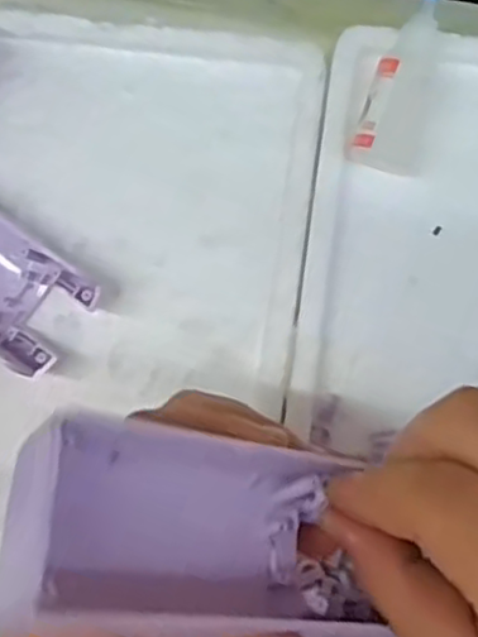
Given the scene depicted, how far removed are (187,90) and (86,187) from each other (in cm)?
6.0

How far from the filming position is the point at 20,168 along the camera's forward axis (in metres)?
0.352

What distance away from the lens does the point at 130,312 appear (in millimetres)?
338

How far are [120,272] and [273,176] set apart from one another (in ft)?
0.246

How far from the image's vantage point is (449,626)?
20.3 centimetres

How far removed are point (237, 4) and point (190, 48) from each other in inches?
1.64

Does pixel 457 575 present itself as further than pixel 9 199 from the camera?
No

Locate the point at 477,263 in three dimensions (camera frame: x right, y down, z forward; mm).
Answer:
(97, -22, 319)

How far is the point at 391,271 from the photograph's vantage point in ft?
1.063

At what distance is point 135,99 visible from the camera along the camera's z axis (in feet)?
1.139

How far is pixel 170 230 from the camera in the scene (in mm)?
339

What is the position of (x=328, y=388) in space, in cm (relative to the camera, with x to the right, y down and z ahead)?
(3.5, 2.7, 32.0)

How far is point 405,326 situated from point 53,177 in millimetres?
163

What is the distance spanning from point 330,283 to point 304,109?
75 mm

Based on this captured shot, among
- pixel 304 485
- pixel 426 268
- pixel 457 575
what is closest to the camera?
pixel 457 575

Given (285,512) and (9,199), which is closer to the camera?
(285,512)

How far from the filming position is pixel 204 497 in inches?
9.26

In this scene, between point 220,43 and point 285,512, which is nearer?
point 285,512

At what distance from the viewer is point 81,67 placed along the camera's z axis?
34.9cm

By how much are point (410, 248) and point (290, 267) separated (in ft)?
0.165

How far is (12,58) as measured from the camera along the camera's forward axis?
1.160ft

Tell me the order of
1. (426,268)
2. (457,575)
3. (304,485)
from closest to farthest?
(457,575) → (304,485) → (426,268)

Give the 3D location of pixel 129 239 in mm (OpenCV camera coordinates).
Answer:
(-46, -34, 342)
